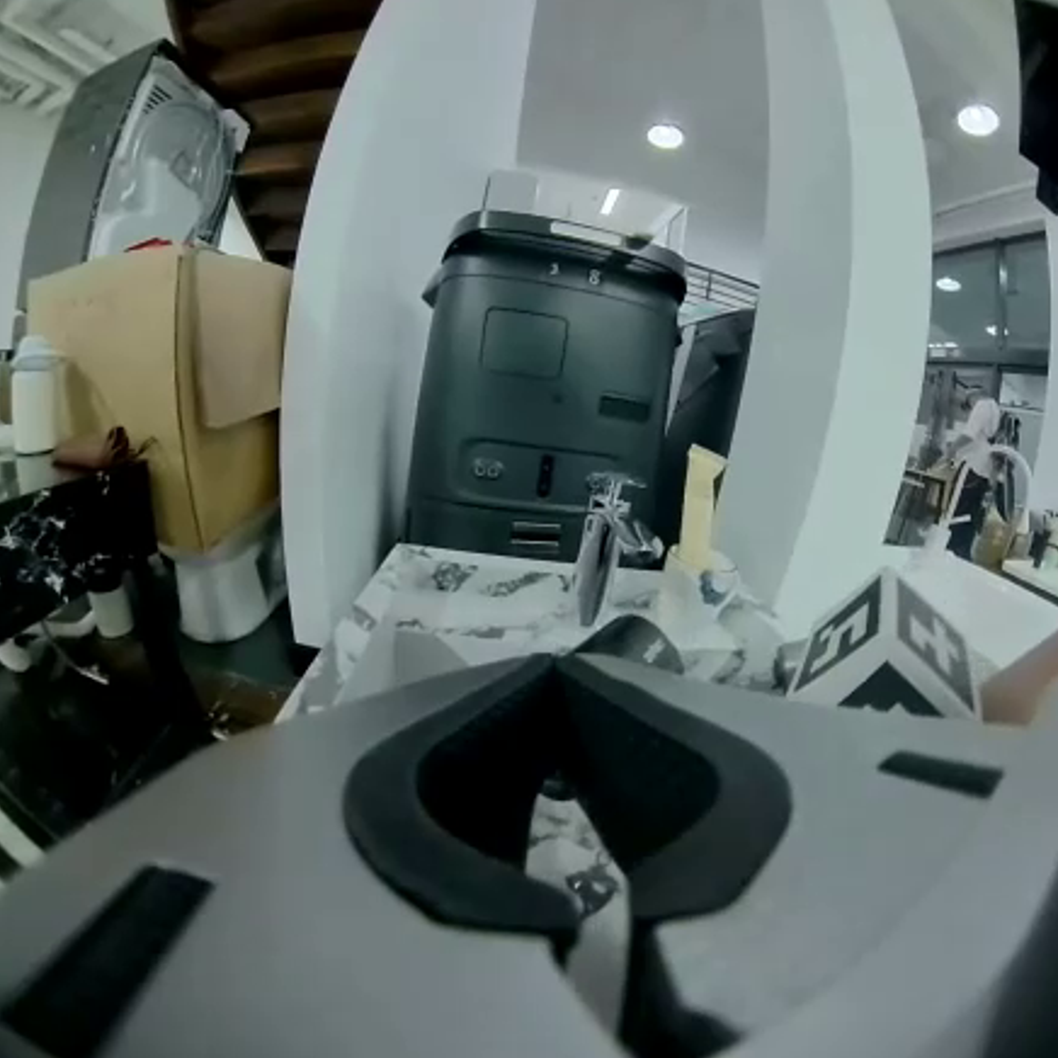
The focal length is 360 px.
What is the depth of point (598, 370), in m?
0.693
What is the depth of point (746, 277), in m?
5.404
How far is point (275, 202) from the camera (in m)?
1.461
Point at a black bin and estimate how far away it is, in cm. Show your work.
Position in the image: (542, 401)
Edges: (423, 373), (668, 403)
Size in pixels = sqrt((668 - 423)^2 + (403 - 373)^2) = 247 px
Physical size: about 51.4 cm
Distance from the camera = focal length * physical size / size in pixels = 360 * 51.4 / 247 = 74.9 cm
